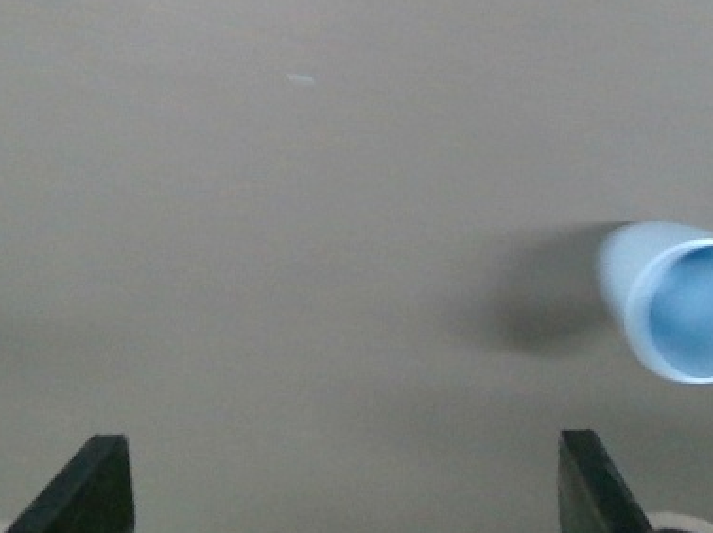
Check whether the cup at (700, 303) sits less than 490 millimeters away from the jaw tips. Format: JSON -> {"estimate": true}
